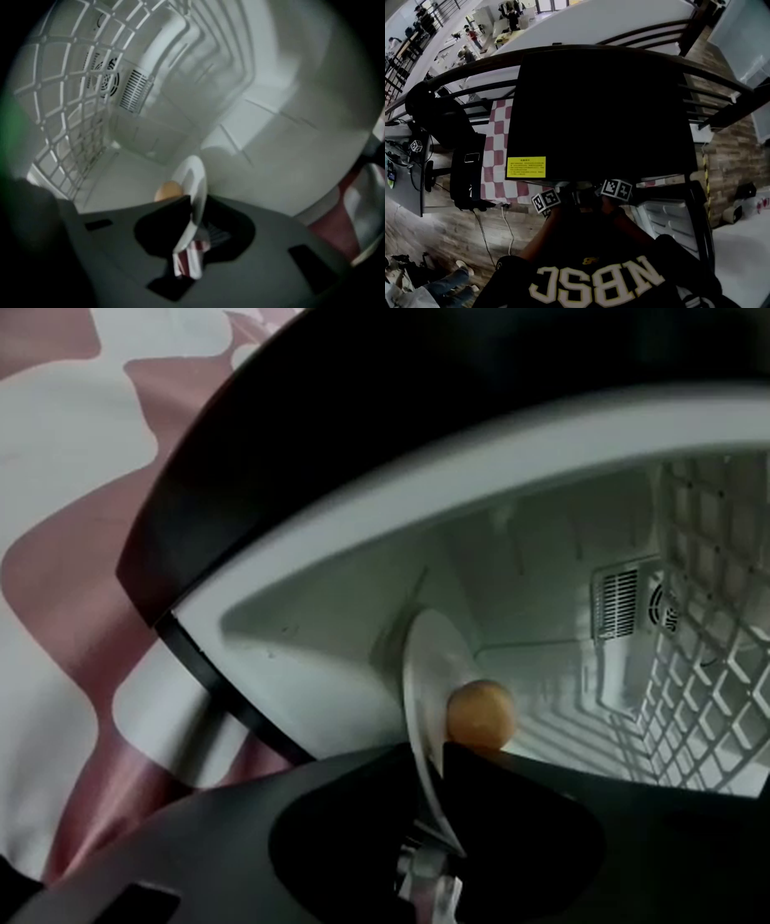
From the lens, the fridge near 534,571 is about 21.4 centimetres away.
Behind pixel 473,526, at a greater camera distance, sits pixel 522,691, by 9.0 centimetres.
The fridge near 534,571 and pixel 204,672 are 25.3 centimetres apart.
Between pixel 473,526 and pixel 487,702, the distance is 15.6 centimetres.
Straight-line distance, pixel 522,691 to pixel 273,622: 33.5 centimetres.
